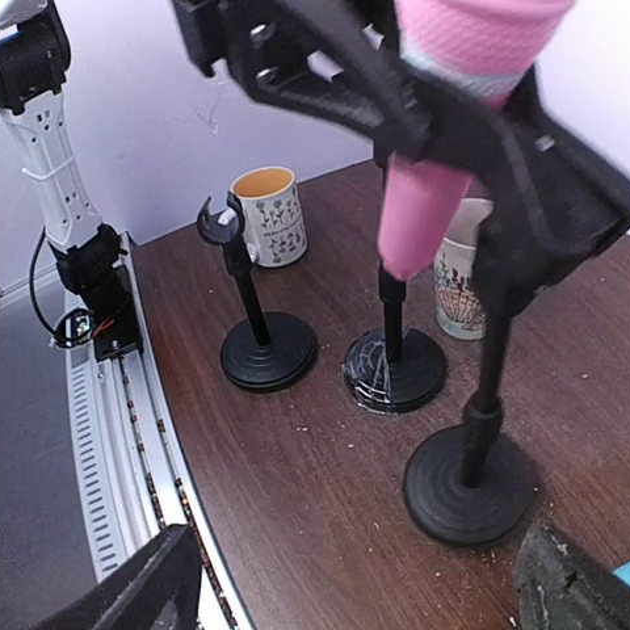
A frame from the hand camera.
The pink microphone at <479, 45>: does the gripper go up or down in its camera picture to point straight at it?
up

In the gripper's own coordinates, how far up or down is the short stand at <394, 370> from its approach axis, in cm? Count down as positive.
+14.9

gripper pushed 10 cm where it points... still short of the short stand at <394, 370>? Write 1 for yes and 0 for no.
1

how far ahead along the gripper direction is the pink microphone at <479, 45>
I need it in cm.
4.3

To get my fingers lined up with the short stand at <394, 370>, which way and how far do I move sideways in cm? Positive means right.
+4.2

